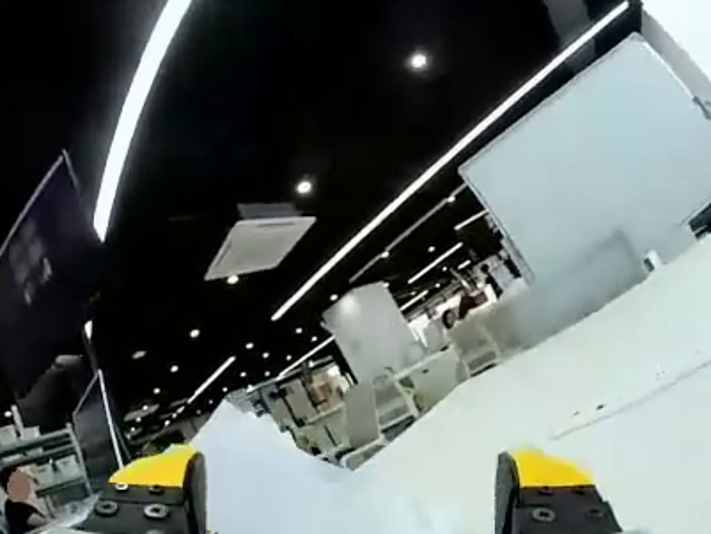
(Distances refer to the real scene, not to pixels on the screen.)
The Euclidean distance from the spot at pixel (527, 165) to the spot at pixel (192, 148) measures 240.4cm.
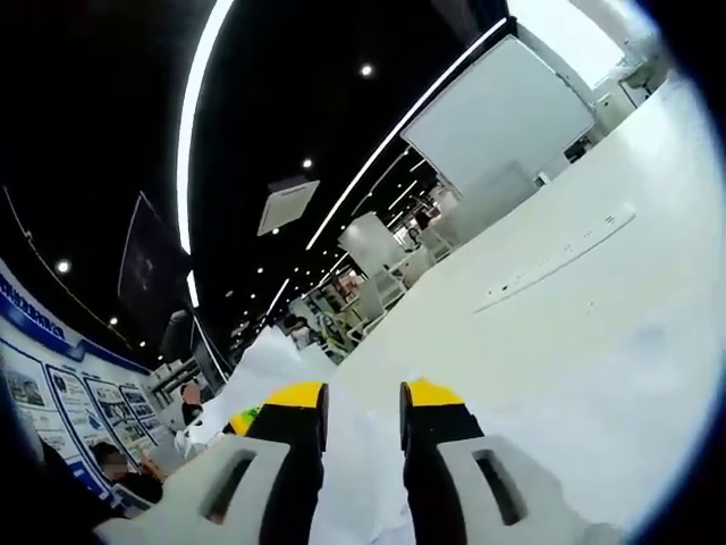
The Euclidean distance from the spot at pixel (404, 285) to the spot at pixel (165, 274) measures 307.6cm.
